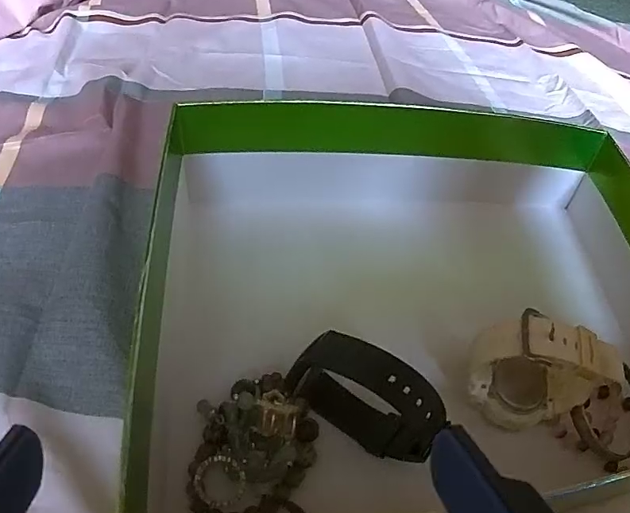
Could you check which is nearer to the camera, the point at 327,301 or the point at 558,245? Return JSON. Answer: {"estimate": "point at 327,301"}
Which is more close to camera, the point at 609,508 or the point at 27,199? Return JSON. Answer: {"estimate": "point at 609,508"}
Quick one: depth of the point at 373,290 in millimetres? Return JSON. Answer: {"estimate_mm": 267}
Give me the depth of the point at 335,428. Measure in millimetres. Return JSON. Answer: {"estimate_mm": 216}
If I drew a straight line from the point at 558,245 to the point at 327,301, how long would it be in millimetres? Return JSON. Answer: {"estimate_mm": 172}
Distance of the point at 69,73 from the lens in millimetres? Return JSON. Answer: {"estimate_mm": 388}
